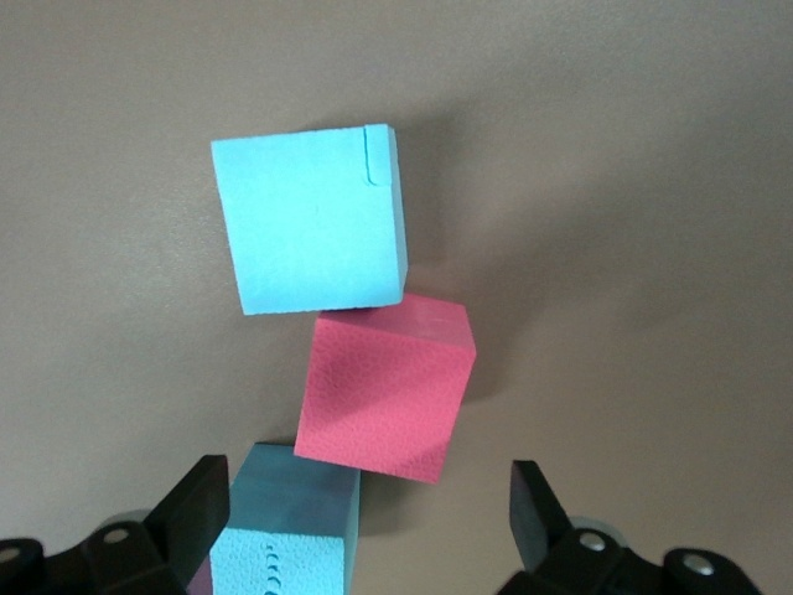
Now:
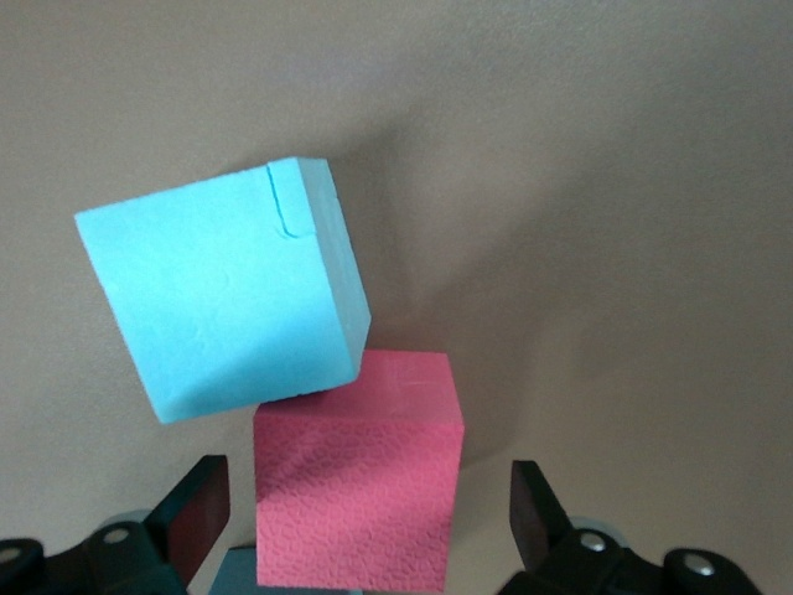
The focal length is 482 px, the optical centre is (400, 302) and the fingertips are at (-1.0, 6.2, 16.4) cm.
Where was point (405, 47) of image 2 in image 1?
[474, 47]
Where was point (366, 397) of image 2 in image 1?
[401, 321]
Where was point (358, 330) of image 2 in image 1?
[403, 268]
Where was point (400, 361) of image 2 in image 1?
[428, 304]
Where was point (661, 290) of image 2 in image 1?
[649, 280]
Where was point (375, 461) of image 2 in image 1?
[404, 369]
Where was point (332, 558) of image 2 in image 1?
[356, 442]
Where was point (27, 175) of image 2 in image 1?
[147, 104]
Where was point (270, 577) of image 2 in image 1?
[305, 449]
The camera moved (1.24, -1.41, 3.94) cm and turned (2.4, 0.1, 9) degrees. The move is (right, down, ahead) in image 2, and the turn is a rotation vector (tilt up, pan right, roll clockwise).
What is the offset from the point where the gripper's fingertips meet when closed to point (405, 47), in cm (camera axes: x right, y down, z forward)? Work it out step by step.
Match in image 1: (474, 47)
Lens distortion: small
Without the rotation = (474, 47) rotated by (-2.4, -0.1, -9) degrees = (433, 64)
Parallax in x = 433 - 405 = 28 px
Pixels from centre = 433 - 400 = 33 px
Depth = (focal length · move right - pixels from centre · move ahead) / parallax = (482 · 1.24 - 33 · 3.94) / 28 = (597.68 - 130.02) / 28 = 467.66 / 28 = 16.7 cm
Right of the camera = (x - centre x) · depth / focal length = (405 - 400) · 16.7 / 482 = 0.2 cm
Down from the camera = (y - centre y) · depth / focal length = (47 - 302) · 16.7 / 482 = -8.8 cm
Offset = (right, down, depth) - fingertips = (0.2, -8.8, 16.7) - (-1.0, 6.2, 16.4) = (1.2, -15.0, 0.3) cm
Is that point where the fingertips would close? no
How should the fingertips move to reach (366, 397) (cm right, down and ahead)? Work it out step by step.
Match in image 1: (401, 321)
Lens distortion: small
Without the rotation = (401, 321) rotated by (-2.4, -0.1, -9) degrees = (405, 341)
Parallax in y = 341 - 397 = -56 px
Pixels from centre = 341 - 302 = 39 px
Depth = (focal length · move down - pixels from centre · move ahead) / parallax = (482 · (-1.41) - 39 · 3.94) / (-56) = (-679.62 - 153.66) / (-56) = -833.28 / (-56) = 14.9 cm
Right of the camera = (x - centre x) · depth / focal length = (366 - 400) · 14.9 / 482 = -1.1 cm
Down from the camera = (y - centre y) · depth / focal length = (397 - 302) · 14.9 / 482 = 2.9 cm
Offset = (right, down, depth) - fingertips = (-1.1, 2.9, 14.9) - (-1.0, 6.2, 16.4) = (-0.1, -3.3, -1.5) cm
Is that point where the fingertips would close? no
